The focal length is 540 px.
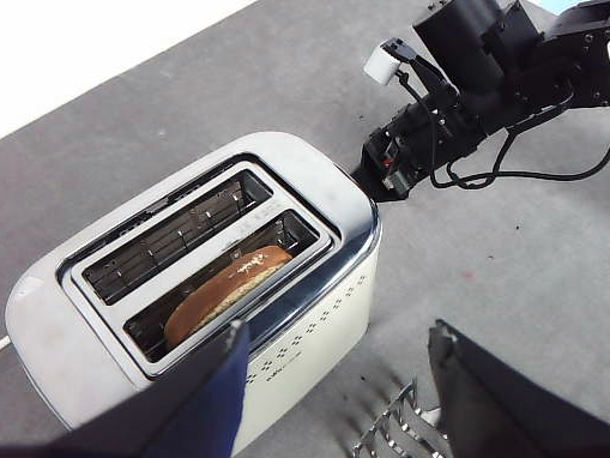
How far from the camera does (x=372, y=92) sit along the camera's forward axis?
733 mm

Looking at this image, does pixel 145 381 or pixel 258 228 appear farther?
pixel 258 228

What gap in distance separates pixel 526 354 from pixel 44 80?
0.646 meters

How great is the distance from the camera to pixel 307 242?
15.92 inches

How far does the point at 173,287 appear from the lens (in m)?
0.375

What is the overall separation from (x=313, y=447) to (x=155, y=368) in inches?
8.01

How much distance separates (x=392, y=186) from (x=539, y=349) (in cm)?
21.6

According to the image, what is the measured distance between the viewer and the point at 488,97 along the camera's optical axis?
440mm

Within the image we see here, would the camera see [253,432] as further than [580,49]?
Yes

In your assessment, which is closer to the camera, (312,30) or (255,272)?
(255,272)

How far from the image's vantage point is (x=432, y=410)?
1.622ft

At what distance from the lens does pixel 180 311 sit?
371mm

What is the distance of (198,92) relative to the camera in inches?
29.06

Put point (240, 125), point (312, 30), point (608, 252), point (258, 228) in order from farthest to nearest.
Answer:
1. point (312, 30)
2. point (240, 125)
3. point (608, 252)
4. point (258, 228)

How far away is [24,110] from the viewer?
71.0 centimetres

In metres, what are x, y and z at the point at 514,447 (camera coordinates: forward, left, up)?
(0.083, -0.033, -0.034)

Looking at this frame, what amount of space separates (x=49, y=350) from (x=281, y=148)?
0.217m

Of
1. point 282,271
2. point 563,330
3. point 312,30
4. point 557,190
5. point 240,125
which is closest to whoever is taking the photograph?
point 282,271

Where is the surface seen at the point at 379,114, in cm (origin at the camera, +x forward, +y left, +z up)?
(70.9, -9.8, 15.0)

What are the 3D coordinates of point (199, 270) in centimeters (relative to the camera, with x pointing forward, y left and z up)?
(38.2, 7.3, -2.9)

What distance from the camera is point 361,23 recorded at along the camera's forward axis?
2.694 ft

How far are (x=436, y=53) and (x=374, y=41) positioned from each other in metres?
0.389

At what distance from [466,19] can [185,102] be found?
42.9 cm
